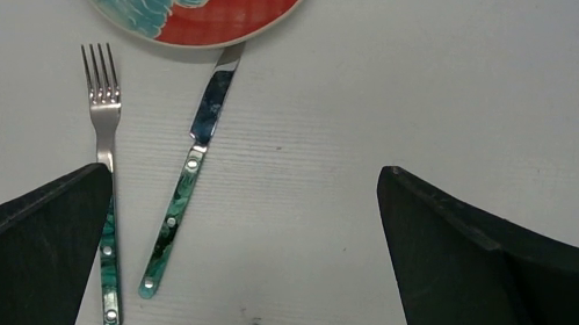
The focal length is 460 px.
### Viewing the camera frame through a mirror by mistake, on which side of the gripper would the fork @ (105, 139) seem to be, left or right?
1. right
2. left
1. right

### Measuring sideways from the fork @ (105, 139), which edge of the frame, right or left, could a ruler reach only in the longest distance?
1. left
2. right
2. right

